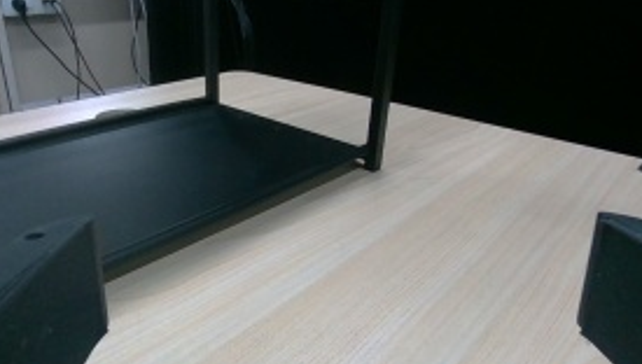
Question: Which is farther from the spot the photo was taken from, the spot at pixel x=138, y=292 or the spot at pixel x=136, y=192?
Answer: the spot at pixel x=136, y=192

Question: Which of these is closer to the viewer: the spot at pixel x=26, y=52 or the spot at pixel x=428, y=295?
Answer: the spot at pixel x=428, y=295

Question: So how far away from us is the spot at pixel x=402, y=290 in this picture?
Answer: around 0.268 m

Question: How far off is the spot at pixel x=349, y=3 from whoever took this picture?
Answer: around 1.245 m

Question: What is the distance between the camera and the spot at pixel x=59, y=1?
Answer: around 1.550 m

